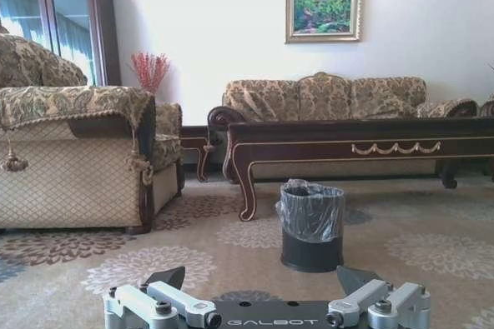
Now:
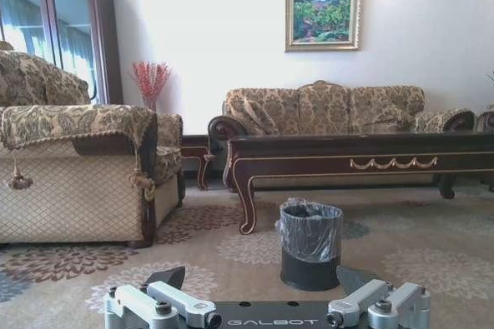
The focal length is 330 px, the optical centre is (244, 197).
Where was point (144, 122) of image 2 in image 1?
[142, 104]
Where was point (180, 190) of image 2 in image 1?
[179, 180]
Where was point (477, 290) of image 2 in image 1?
[483, 271]
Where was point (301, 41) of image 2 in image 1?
[301, 32]
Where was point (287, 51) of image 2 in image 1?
[287, 42]
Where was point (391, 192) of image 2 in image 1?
[393, 183]
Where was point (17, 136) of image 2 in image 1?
[12, 116]
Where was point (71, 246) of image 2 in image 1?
[68, 232]
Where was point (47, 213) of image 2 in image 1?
[44, 198]
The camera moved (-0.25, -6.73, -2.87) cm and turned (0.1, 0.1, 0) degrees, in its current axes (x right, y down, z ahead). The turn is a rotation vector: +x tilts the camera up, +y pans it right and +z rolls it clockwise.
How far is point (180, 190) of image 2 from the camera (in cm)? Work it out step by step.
In image 1: (179, 180)
Lens distortion: small
Without the rotation = (179, 180) rotated by (-0.1, -0.1, 0) degrees = (178, 181)
Parallax in y = 181 - 190 = -9 px, too small to triangulate
Estimated depth ≈ 232.8 cm
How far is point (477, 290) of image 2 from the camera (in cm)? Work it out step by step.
In image 1: (483, 271)
Lens distortion: small
Without the rotation = (483, 271) rotated by (-0.1, -0.1, 0) degrees = (482, 272)
Parallax in y = 272 - 290 = -18 px
Pixels from centre = 272 - 197 = 75 px
Depth = (focal length · move down - pixels from centre · move ahead) / parallax = (330 · (-6.73) - 75 · (-2.87)) / (-18) = (-2220.9 - (-215.25)) / (-18) = -2005.65 / (-18) = 111.4 cm
